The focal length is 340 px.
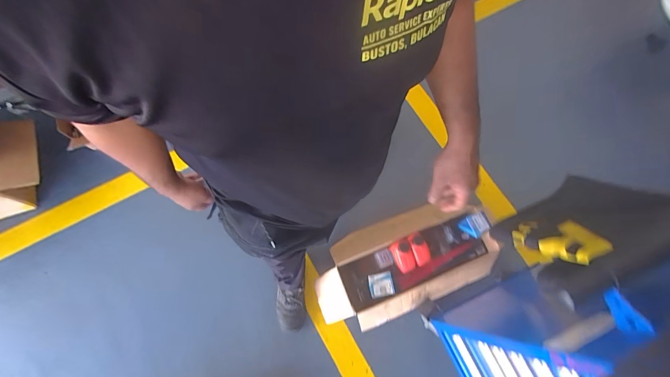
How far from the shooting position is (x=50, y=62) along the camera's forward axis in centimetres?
22.0

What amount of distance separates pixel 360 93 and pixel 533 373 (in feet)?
2.159

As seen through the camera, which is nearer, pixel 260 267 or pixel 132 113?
pixel 132 113

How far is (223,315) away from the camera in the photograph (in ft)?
5.073

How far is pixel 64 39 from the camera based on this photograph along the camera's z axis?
0.688ft

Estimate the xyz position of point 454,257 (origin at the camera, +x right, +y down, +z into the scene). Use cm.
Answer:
(46.9, 27.1, 133.7)

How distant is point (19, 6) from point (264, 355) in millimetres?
1539

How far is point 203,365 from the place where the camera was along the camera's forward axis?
1421 millimetres

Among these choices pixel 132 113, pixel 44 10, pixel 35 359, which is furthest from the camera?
pixel 35 359

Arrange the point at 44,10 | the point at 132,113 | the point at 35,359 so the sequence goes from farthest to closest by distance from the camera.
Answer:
the point at 35,359 → the point at 132,113 → the point at 44,10

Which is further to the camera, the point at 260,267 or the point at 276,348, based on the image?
the point at 260,267

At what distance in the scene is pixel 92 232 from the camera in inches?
60.63

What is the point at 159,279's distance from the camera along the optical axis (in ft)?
5.119

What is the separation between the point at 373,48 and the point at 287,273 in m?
1.042

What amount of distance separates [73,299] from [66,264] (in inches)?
6.18

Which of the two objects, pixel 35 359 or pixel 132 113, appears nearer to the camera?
pixel 132 113

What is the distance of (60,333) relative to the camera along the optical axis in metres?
1.443

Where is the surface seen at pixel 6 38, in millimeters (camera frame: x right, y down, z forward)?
(-203, -93, 211)

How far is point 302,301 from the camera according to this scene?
1342mm

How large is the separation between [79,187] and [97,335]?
0.668 meters

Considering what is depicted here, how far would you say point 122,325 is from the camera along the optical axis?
146.7 cm

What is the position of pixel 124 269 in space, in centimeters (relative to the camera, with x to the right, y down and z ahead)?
(-95.2, 36.5, 154.2)

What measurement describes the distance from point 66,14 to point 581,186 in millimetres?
837
